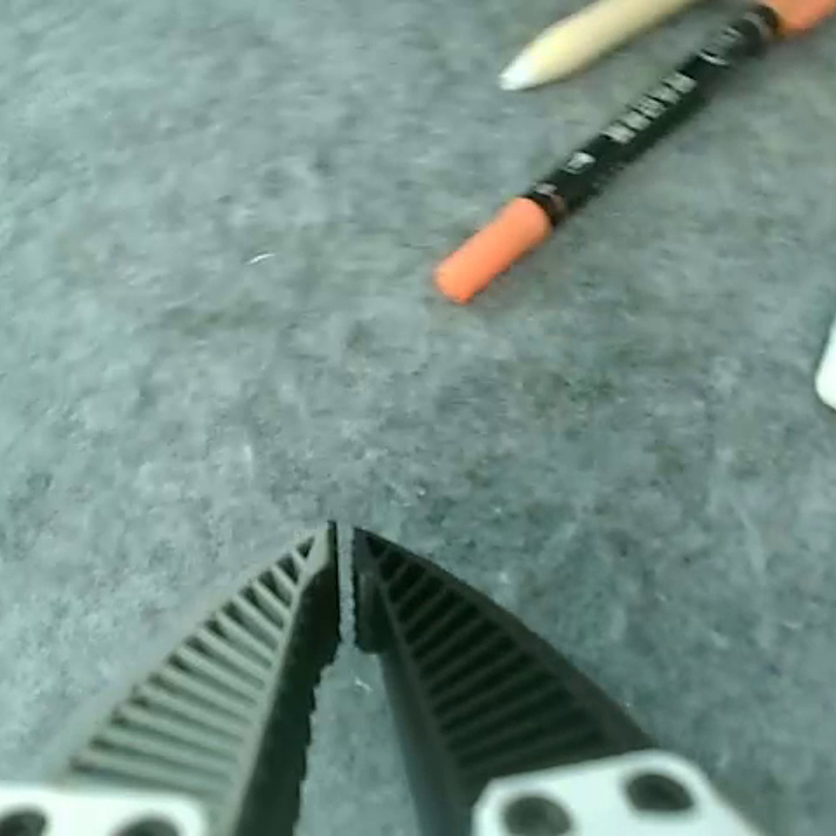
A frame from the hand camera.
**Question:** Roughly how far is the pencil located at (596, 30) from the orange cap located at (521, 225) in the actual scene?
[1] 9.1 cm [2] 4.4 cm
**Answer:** 2

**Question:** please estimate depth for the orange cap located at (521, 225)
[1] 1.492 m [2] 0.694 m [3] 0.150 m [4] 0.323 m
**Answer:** 3

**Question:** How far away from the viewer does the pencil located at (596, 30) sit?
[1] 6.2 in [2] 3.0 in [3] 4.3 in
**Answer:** 1

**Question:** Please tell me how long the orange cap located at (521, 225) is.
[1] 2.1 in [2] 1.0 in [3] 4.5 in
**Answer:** 2

